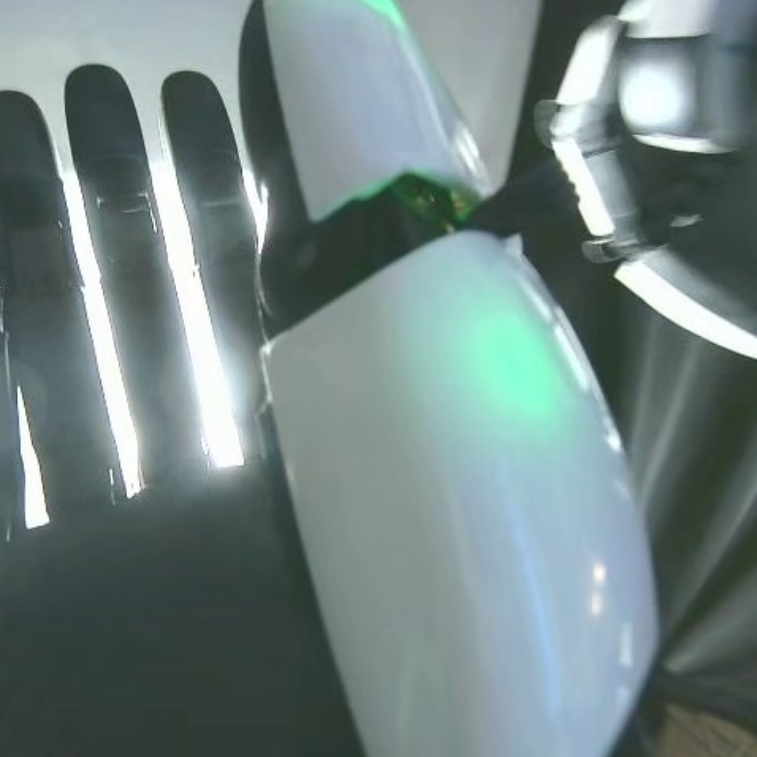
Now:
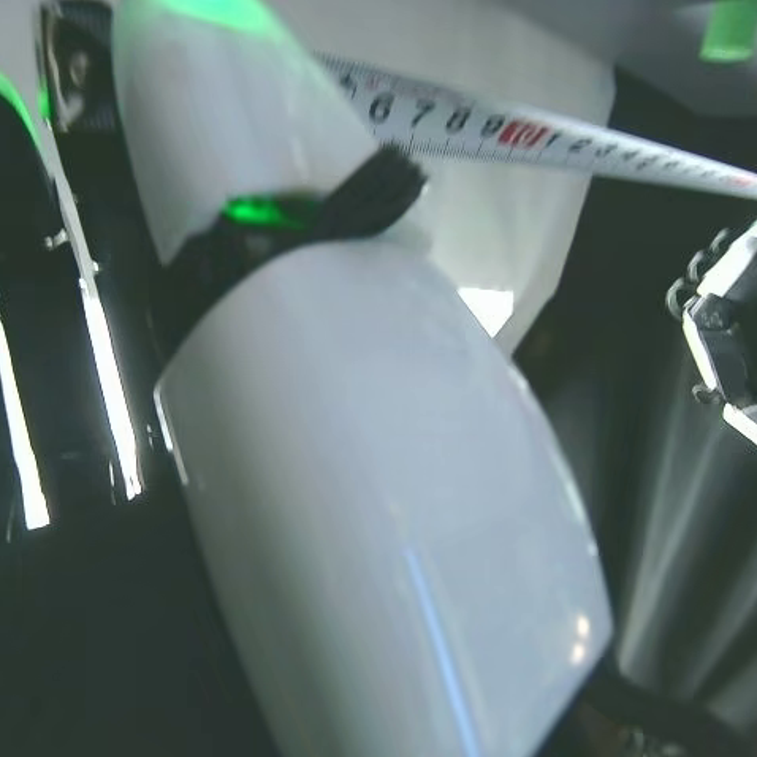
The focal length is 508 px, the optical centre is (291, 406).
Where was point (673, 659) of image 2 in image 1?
[660, 581]
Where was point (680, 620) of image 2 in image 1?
[665, 538]
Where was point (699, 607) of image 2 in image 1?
[685, 524]
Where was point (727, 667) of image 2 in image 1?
[717, 588]
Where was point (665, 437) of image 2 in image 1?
[644, 340]
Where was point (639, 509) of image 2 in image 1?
[618, 420]
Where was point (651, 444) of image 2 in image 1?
[629, 348]
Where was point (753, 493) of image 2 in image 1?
[740, 397]
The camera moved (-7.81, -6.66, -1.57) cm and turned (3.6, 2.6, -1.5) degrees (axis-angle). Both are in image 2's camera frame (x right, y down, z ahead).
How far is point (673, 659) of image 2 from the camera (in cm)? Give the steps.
Same point in image 1: (660, 581)
Lens distortion: too large to triangulate
Depth by eye ≈ 67.7 cm
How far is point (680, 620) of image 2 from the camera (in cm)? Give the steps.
Same point in image 1: (665, 538)
Lens distortion: too large to triangulate
Depth by eye ≈ 65.6 cm
